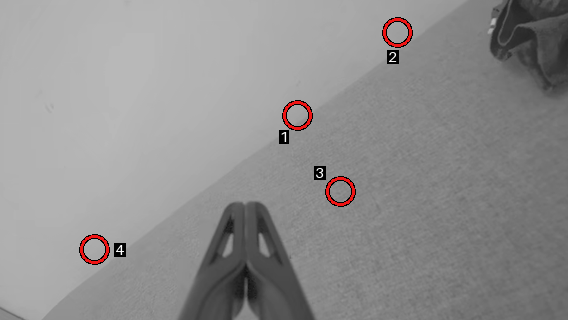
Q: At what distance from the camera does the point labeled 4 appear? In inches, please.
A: 31.6
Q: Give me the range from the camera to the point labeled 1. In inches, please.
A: 26.1
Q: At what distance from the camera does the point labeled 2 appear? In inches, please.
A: 23.8
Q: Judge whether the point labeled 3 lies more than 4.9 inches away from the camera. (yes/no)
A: Yes.
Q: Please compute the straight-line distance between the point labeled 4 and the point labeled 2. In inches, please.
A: 32.1
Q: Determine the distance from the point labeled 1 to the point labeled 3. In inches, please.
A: 15.5
